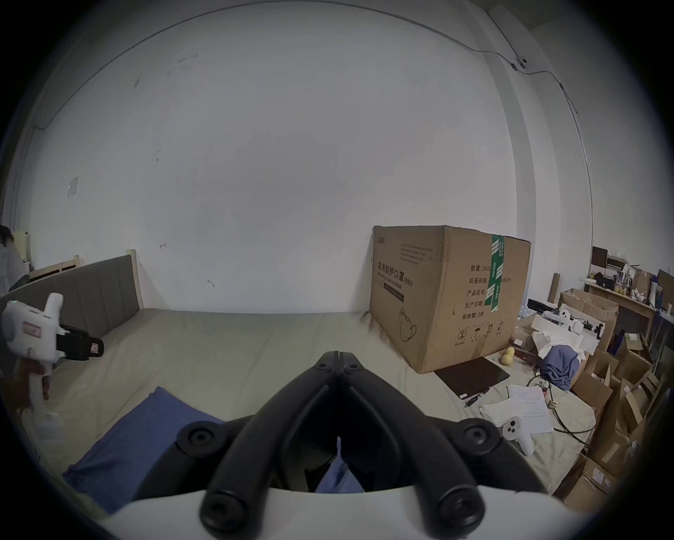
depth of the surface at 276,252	103 centimetres
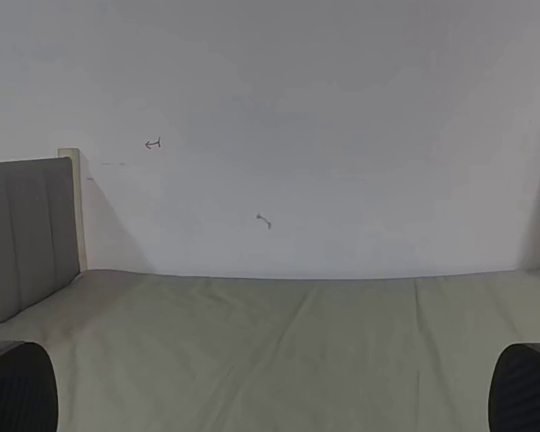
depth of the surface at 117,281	110 centimetres
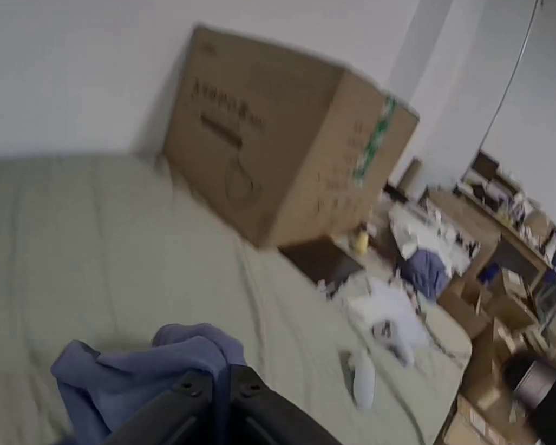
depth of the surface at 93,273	48 centimetres
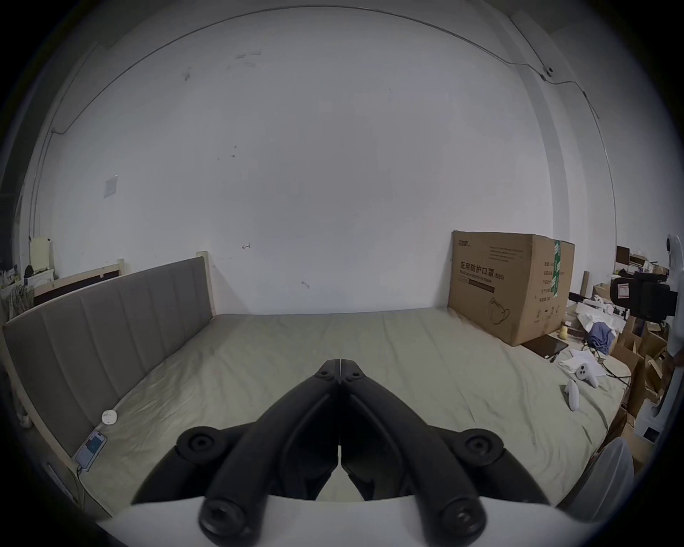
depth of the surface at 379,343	81 centimetres
